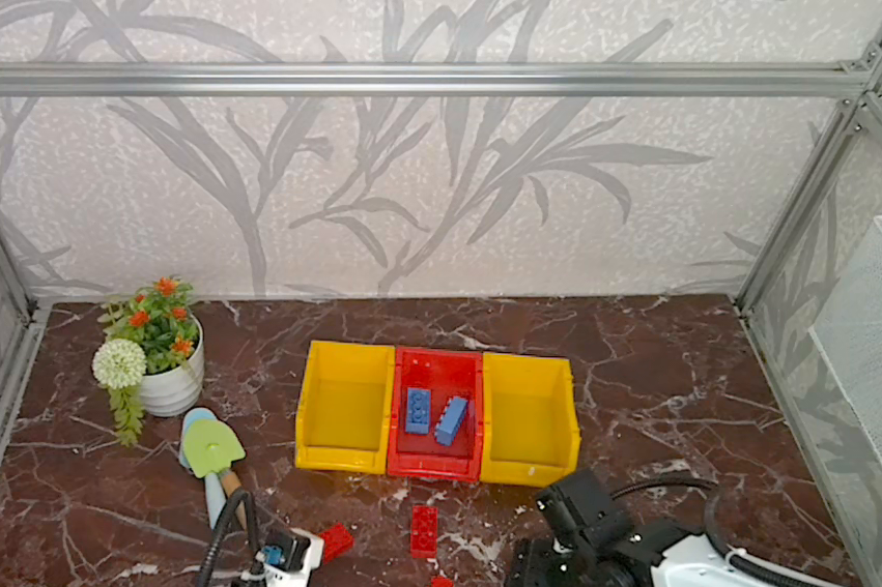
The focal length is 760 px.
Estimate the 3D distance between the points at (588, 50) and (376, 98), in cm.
27.2
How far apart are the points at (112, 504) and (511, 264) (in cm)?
70.6
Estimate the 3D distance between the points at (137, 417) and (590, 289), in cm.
75.3
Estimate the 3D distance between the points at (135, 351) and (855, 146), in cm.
98.0
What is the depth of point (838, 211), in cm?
106.0
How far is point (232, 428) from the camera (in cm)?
106.6
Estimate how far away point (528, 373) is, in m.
1.06
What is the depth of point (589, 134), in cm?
104.8
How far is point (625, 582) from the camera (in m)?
0.64
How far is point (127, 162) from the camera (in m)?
1.07
